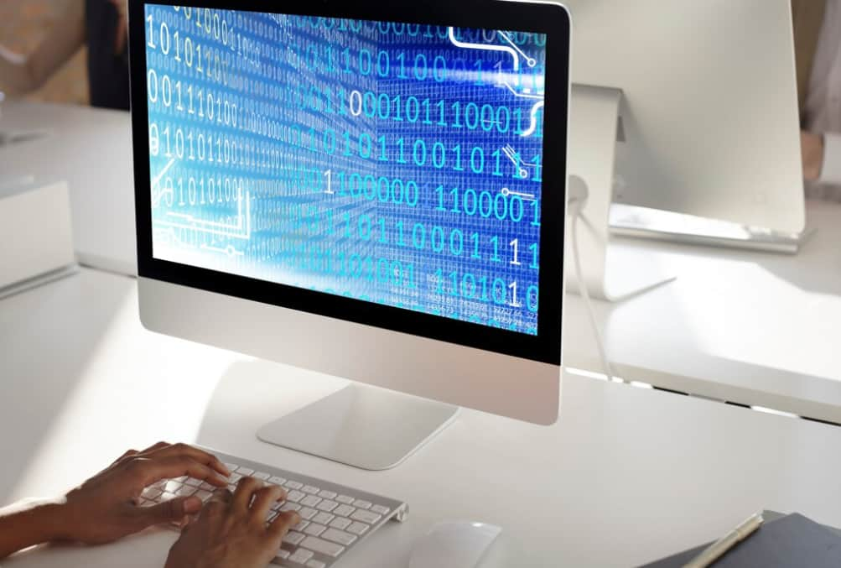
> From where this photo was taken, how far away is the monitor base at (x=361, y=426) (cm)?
167.0cm or so.
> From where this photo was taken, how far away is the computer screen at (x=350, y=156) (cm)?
155.5cm or so.
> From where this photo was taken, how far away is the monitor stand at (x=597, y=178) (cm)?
199.6cm or so.
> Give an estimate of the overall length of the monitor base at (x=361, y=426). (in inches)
About 8.7in.
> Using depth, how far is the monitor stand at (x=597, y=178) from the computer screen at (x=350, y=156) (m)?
I'd say 0.539m.
